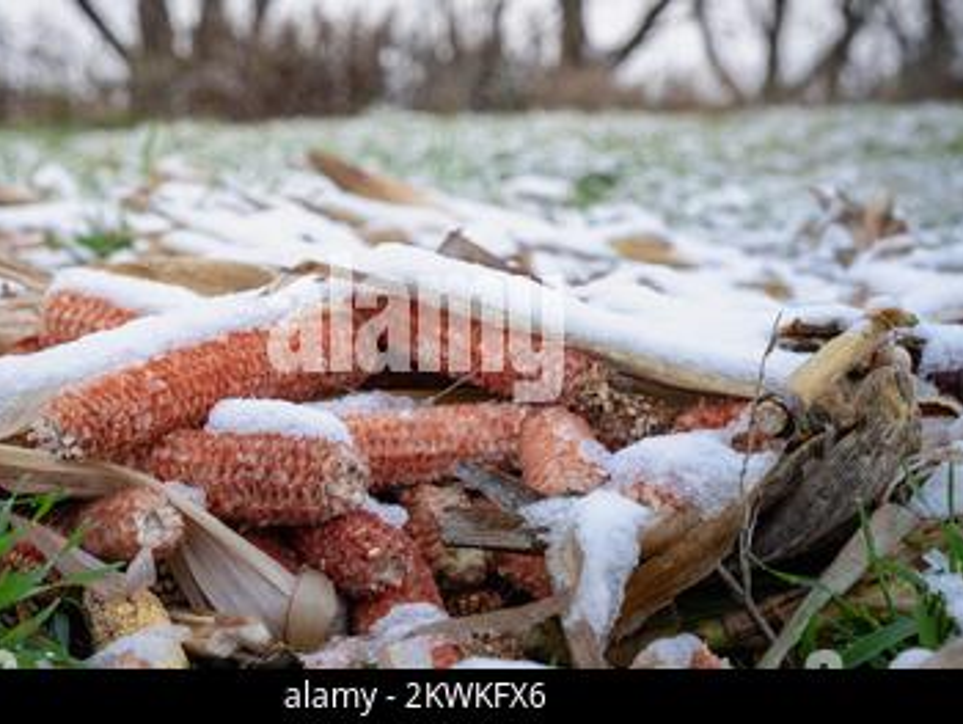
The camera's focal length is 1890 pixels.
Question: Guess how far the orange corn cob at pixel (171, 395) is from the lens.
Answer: 859mm

